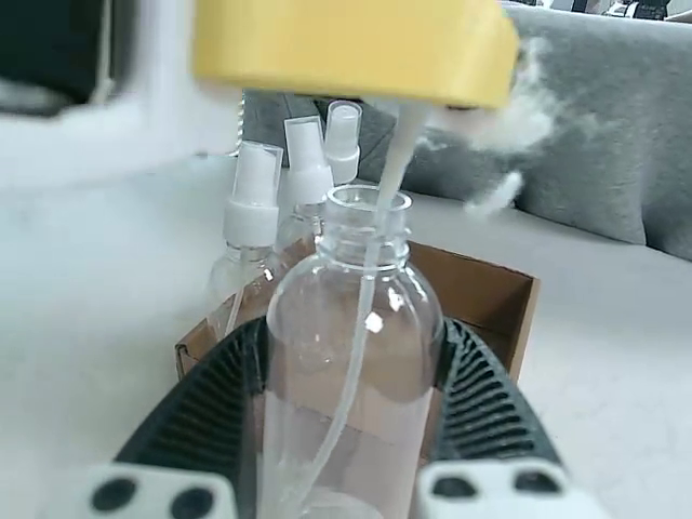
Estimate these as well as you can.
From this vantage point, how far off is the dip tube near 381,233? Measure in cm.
11.3
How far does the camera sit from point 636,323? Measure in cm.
37.3
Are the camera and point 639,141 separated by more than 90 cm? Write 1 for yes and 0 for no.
0
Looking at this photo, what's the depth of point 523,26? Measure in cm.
36.1
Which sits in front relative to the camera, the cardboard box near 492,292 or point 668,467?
point 668,467
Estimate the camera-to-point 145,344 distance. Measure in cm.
31.9
